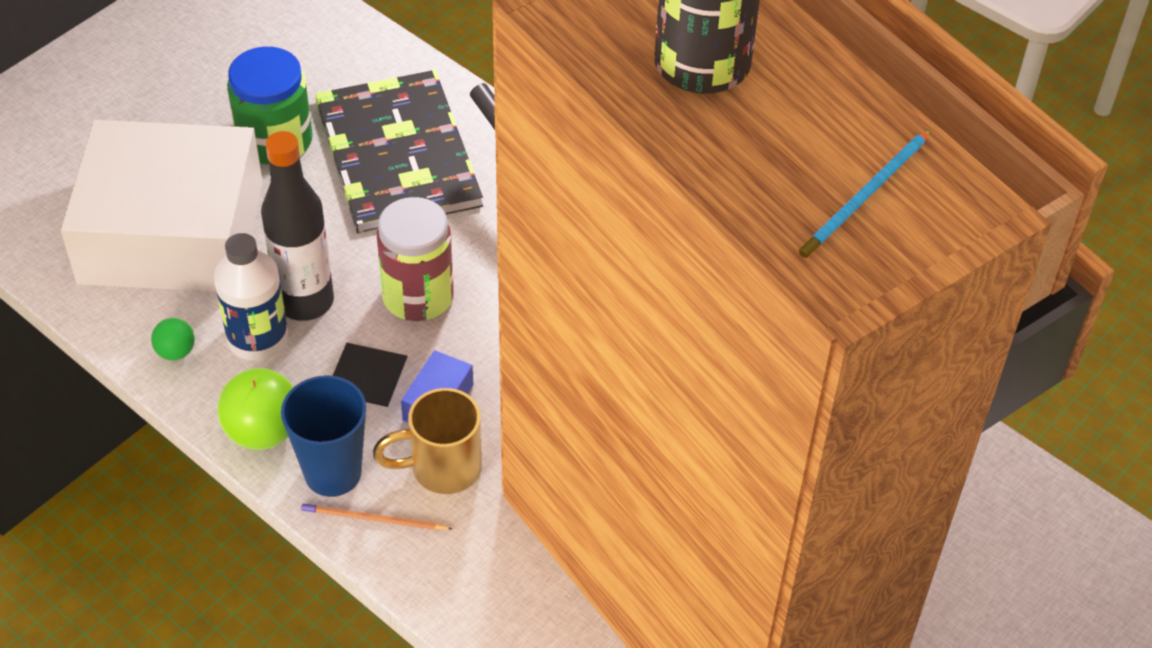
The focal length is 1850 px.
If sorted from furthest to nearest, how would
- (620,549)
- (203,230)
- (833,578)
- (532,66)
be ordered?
1. (203,230)
2. (620,549)
3. (833,578)
4. (532,66)

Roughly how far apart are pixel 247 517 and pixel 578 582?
104.0cm

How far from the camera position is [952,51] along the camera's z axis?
129.4 centimetres

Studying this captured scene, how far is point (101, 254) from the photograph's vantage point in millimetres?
1879

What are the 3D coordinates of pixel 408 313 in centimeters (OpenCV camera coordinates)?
(-17.1, -1.1, 188.3)

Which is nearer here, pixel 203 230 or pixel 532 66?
pixel 532 66

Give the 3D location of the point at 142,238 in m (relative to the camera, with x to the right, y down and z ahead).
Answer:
(-0.434, -0.086, 1.855)

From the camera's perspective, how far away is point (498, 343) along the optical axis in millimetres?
1884

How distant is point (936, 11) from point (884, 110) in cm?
217.7

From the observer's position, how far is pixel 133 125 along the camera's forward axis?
6.377 ft

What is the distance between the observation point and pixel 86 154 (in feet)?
6.29

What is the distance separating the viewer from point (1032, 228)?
3.826 ft

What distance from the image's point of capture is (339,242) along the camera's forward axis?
1.96 meters

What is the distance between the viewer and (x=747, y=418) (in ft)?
4.10

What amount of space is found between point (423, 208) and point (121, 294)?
0.34 metres

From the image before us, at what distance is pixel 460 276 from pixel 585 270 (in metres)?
0.59

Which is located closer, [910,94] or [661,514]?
[910,94]
